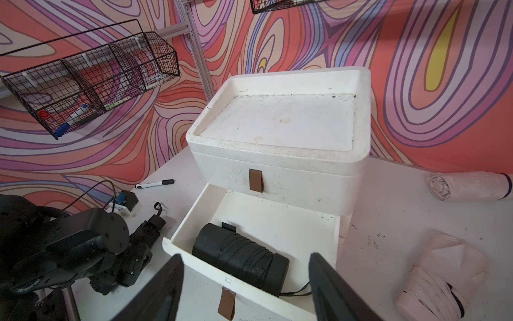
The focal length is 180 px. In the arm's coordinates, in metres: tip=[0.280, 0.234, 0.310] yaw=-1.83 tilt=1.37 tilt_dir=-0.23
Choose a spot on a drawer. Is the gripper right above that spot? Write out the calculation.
Drawer: at (294, 231)
Spot straight below the gripper: below the picture
Error right in the picture ≈ 0.049 m
Error up in the picture ≈ 0.139 m
Picture right, in the arm's axes = (cos(yaw), sin(yaw)) = (cos(-1.83), sin(-1.83)) = (-0.256, -0.967)
Picture up, in the arm's axes = (-sin(yaw), cos(yaw)) = (0.967, -0.256)
Move = error right × picture right + error up × picture up = 0.049 × (-0.256, -0.967) + 0.139 × (0.967, -0.256) = (0.122, -0.083) m
Goal = tip + move = (0.280, 0.234) + (0.122, -0.083) = (0.402, 0.151) m
Length of the move = √(0.122² + (-0.083)²) = 0.148 m
Lined up (within 0.02 m)? 0.148 ≥ 0.02, so no
